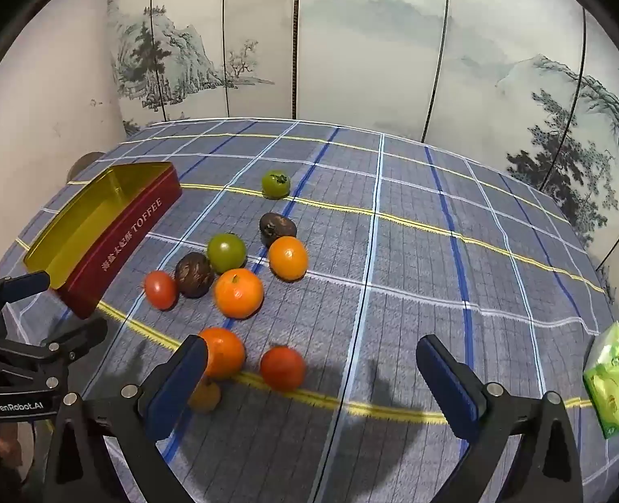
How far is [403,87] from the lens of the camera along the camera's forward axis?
2.209 feet

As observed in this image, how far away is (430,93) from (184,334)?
0.93 m

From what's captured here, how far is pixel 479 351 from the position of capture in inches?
6.81

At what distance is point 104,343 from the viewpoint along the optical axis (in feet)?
0.54

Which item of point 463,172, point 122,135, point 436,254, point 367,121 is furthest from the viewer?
point 122,135

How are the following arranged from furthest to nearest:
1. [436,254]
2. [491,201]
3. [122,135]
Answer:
[122,135]
[491,201]
[436,254]

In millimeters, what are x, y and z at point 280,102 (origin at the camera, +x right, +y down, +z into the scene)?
(-117, -610, 878)

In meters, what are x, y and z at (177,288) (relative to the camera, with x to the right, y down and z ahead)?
(-0.121, 0.033, 0.203)

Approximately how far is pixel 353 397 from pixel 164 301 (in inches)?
6.82

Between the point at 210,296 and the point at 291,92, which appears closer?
the point at 210,296

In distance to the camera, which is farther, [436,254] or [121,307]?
[436,254]

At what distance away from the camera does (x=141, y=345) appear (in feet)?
0.56

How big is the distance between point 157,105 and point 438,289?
172.3 centimetres

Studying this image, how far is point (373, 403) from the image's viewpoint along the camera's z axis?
0.15 metres

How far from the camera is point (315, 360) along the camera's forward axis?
0.18 m

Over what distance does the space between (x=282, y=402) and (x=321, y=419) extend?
0.03 meters

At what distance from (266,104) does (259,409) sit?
3.586ft

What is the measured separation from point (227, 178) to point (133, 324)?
0.25 m

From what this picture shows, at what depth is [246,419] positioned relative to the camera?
140mm

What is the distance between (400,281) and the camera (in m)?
0.23

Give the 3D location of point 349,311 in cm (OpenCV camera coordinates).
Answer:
(3.4, 5.1, 20.6)

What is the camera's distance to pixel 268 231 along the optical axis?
9.25 inches

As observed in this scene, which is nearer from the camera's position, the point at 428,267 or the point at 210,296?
the point at 210,296
